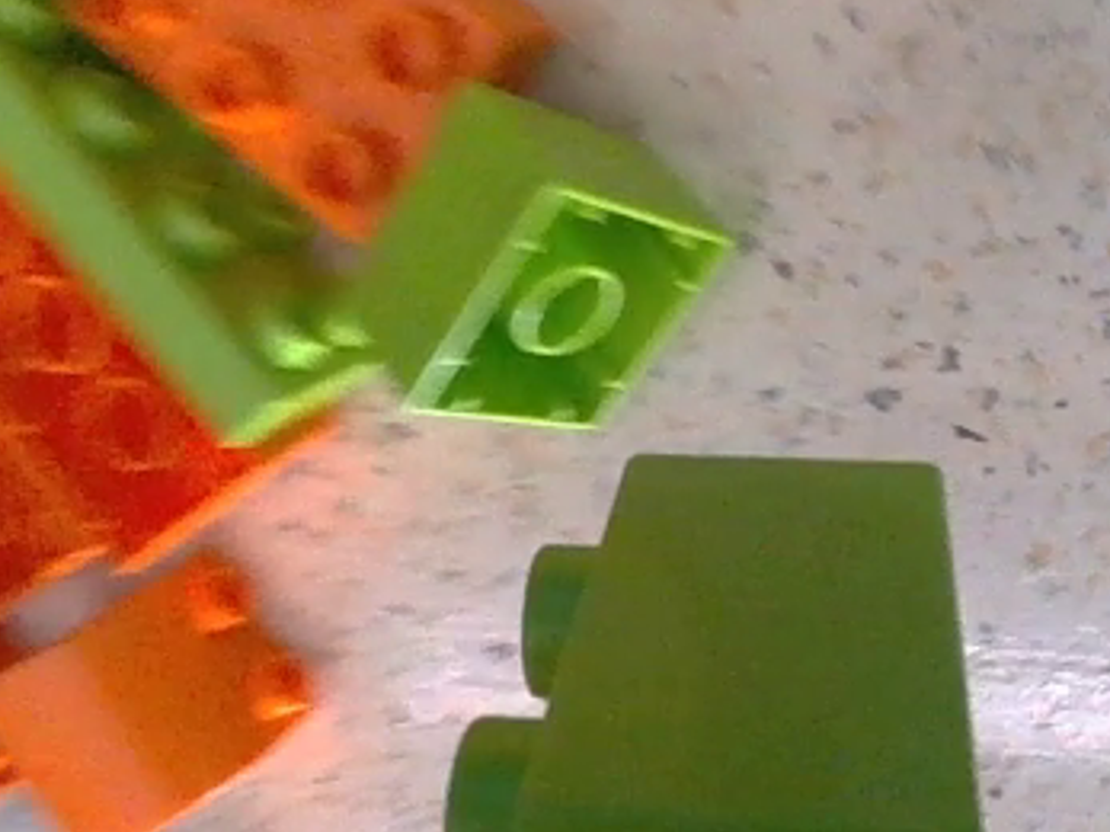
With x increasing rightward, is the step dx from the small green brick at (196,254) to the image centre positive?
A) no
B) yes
B

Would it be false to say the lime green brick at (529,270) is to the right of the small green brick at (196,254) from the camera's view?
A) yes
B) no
B

